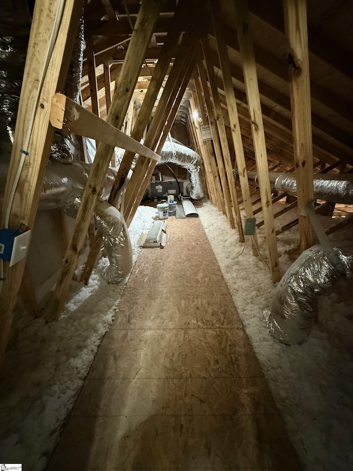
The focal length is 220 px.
The distance from the camera to the white electrical outlet box at x=20, y=247 comes out to 0.79 m.
Measured end to end, the wooden plank at x=223, y=137 is approximately 1.92 m.
The silver insulated flex duct at x=102, y=217 is approximately 0.40 m in width.
The longest side of the white electrical outlet box at x=20, y=247 is approximately 0.14 m.
